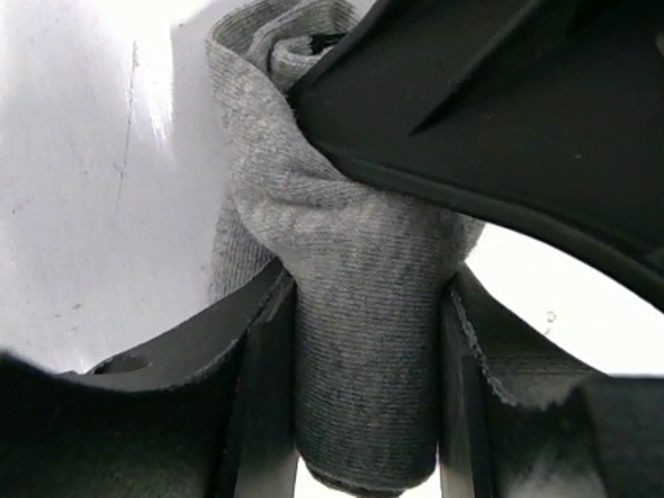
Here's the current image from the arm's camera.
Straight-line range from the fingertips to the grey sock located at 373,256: 4.1 centimetres.
